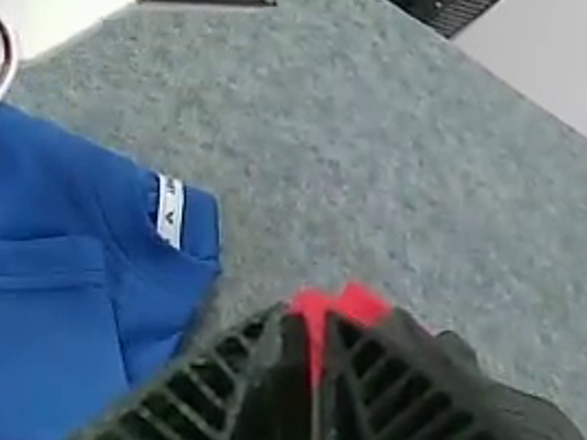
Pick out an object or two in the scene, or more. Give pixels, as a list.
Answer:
- dark shirt (528,427)

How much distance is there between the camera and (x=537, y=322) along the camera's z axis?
1.879 feet

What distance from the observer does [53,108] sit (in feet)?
1.500

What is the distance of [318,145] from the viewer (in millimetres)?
536

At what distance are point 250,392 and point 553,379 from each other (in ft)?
1.554

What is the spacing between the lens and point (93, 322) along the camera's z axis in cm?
40.9

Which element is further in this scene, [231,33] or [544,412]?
[231,33]

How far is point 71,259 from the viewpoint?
417 millimetres

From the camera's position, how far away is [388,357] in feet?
0.392

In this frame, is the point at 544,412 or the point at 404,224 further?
the point at 404,224

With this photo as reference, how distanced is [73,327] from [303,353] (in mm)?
288

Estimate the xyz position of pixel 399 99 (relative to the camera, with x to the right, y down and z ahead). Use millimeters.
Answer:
(63, -72, 587)

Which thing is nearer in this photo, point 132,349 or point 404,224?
point 132,349

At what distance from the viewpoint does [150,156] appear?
1.557 ft

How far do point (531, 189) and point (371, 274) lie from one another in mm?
159

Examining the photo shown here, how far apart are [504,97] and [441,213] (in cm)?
12.3

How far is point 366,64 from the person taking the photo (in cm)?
58.4

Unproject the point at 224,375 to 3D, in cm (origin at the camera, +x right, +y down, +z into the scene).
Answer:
(-0.8, 1.8, 11.9)
